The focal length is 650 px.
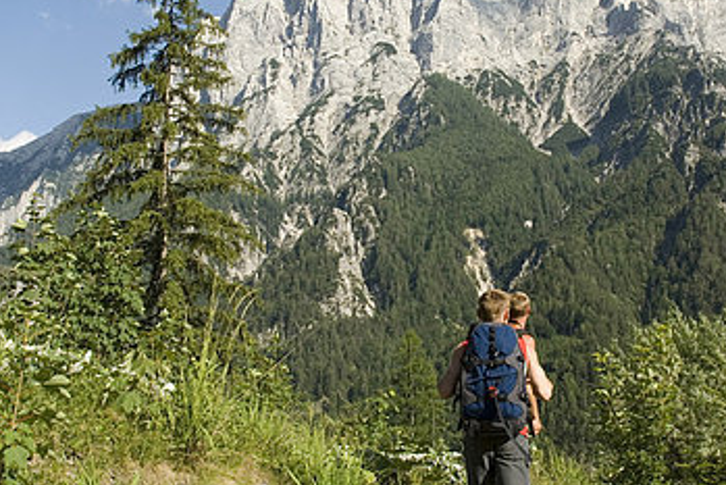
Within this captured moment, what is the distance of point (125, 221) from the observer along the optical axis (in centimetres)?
1525

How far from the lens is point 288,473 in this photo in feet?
18.7

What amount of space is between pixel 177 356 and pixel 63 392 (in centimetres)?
215

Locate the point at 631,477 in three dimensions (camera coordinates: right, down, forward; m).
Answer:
(3.64, 3.19, 8.41)

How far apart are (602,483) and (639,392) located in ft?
5.48

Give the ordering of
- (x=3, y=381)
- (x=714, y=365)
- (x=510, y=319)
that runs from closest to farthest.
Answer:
(x=3, y=381), (x=510, y=319), (x=714, y=365)

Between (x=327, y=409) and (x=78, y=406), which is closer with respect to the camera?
(x=78, y=406)

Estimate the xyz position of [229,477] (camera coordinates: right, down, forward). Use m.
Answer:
(-1.07, 1.93, 5.50)

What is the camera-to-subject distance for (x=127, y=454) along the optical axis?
5242mm

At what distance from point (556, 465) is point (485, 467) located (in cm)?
377

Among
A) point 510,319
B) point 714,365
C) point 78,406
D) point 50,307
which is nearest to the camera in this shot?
point 78,406

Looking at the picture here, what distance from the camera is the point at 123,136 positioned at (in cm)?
1706

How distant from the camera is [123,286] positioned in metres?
8.64

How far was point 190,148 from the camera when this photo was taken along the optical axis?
54.7ft

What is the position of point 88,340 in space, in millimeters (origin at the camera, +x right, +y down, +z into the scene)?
(-3219, 1162, 8172)

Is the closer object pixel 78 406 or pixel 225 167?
pixel 78 406

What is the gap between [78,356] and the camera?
5.85 metres

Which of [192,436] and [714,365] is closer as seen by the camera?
[192,436]

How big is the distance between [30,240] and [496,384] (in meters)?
5.88

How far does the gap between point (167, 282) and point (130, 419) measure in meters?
10.9

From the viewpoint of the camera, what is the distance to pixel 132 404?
5140 mm

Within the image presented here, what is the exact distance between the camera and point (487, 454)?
18.8 ft

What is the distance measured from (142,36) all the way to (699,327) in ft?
74.6
